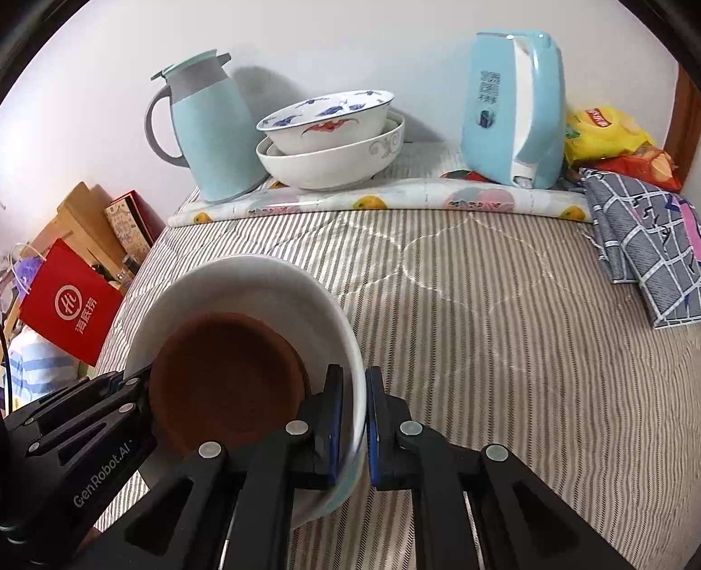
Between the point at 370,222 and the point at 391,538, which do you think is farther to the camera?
the point at 370,222

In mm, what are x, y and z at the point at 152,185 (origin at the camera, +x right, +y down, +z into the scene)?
(-500, -261, 544)

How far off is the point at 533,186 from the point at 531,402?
25.1 centimetres

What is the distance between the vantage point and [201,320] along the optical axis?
112 mm

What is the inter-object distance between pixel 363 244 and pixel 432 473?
247 millimetres

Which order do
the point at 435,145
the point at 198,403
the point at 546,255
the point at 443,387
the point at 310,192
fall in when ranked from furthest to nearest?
the point at 435,145 > the point at 310,192 > the point at 546,255 > the point at 443,387 > the point at 198,403

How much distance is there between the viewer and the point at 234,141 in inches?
13.34

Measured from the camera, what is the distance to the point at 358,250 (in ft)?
0.923

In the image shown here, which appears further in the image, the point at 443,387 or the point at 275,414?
the point at 443,387

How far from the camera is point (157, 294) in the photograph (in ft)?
1.012

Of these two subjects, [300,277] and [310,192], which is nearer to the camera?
[300,277]

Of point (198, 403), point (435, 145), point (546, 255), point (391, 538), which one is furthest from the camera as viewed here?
point (435, 145)

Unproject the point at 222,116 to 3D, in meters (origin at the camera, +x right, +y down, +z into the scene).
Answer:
(-0.177, -0.236, 0.307)

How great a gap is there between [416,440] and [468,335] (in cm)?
15.7

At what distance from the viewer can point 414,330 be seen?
219 millimetres

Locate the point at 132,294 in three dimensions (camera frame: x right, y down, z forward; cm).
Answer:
(-32.5, 0.8, 32.3)

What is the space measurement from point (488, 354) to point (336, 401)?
156mm

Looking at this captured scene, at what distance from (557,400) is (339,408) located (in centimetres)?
18.5

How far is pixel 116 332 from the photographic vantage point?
287 mm

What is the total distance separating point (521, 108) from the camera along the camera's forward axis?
20.9 centimetres

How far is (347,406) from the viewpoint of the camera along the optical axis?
0.090 metres

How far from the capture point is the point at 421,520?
0.043 metres

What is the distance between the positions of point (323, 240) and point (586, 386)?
0.964 ft
